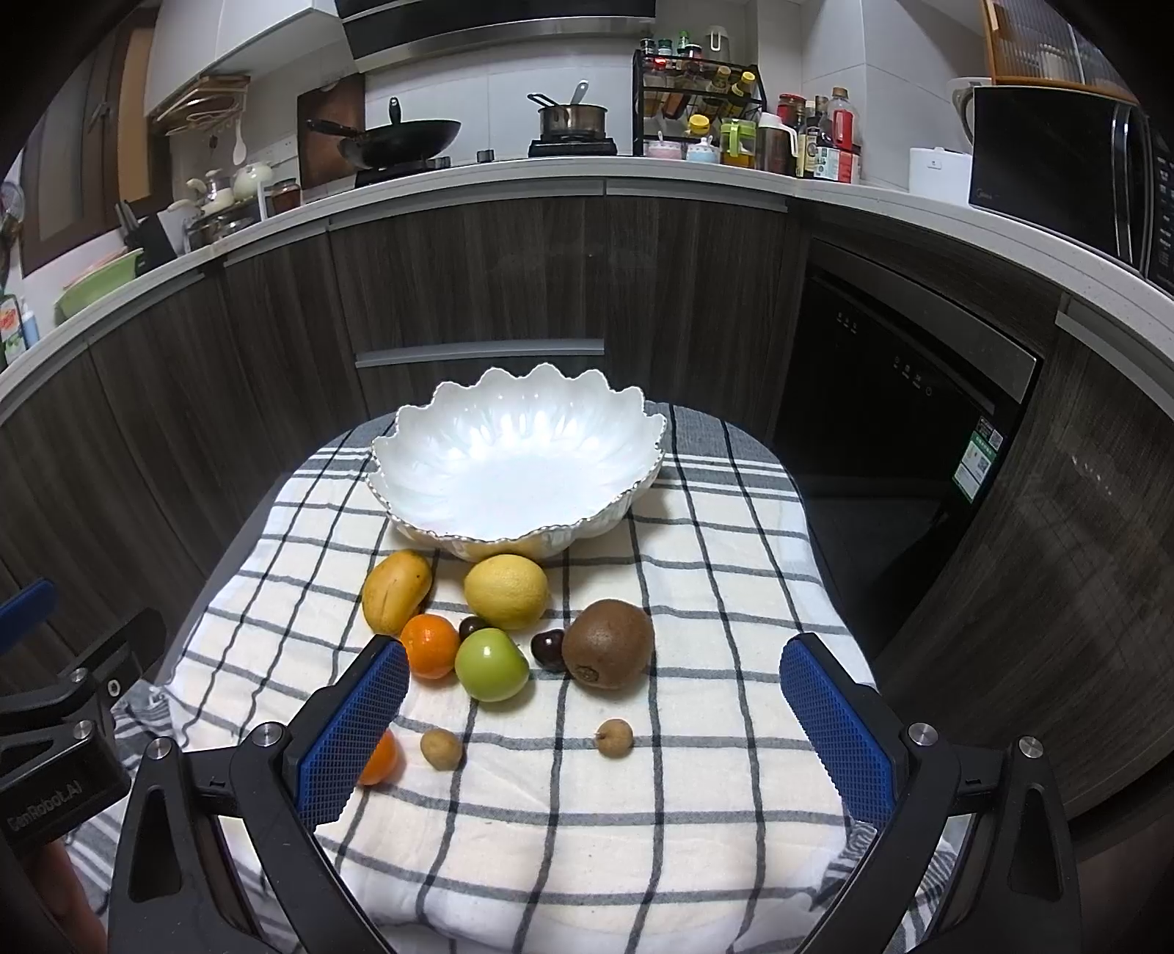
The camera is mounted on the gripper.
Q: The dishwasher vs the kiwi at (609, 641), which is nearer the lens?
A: The kiwi
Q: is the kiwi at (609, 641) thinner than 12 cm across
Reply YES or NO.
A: YES
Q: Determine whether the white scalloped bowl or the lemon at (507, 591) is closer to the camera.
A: The lemon
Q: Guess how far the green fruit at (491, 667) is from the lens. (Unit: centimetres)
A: ~26 cm
